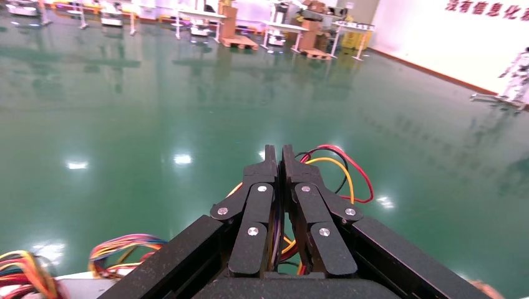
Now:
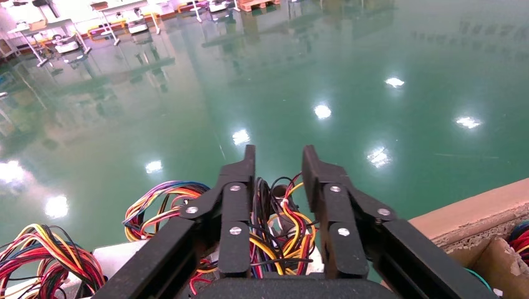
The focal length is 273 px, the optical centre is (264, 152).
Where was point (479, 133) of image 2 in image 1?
[392, 215]
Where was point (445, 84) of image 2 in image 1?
[374, 165]
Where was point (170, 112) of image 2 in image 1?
[120, 116]
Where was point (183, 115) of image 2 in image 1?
[133, 124]
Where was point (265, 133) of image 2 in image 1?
[211, 166]
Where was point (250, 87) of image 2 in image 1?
[209, 116]
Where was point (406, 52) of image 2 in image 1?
[350, 128]
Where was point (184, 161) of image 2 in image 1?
[121, 172]
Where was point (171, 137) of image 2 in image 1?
[113, 143]
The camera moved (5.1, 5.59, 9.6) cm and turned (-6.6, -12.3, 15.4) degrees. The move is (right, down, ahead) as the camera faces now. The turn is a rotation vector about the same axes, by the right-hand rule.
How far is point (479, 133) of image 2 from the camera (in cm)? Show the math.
Same point in image 1: (392, 215)
Lens distortion: small
Corrected for the turn = (392, 215) rotated by (6.6, 12.3, -15.4) degrees = (480, 140)
Parallax in y = 140 - 133 = 7 px, too small to triangulate
Depth ≈ 181.5 cm
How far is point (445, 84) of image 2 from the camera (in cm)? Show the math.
Same point in image 1: (374, 165)
Lens distortion: small
Corrected for the turn = (374, 165) rotated by (6.6, 12.3, -15.4) degrees = (445, 91)
Parallax in y = 91 - 84 = 7 px, too small to triangulate
Depth ≈ 237.1 cm
